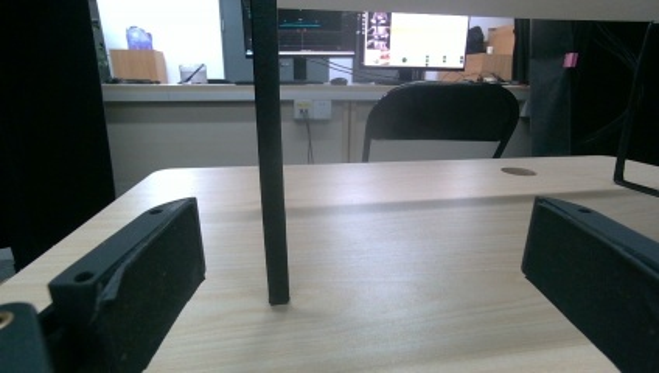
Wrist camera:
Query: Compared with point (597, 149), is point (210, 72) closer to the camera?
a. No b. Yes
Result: a
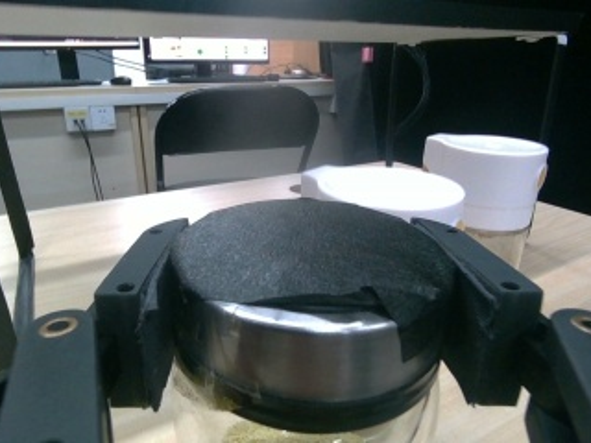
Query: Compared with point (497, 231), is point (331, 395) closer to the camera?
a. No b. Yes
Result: b
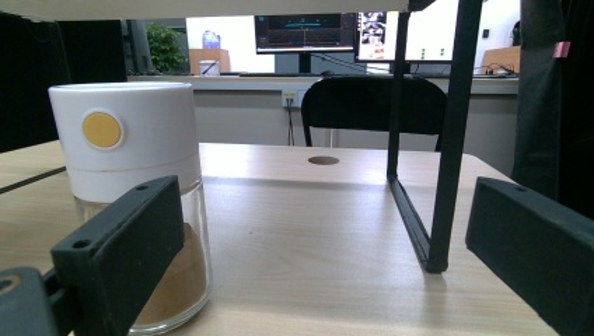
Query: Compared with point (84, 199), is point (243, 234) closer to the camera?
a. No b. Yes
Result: a
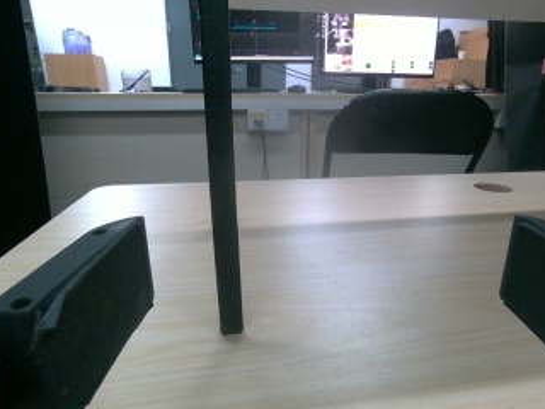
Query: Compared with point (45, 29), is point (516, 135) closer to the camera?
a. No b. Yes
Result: b
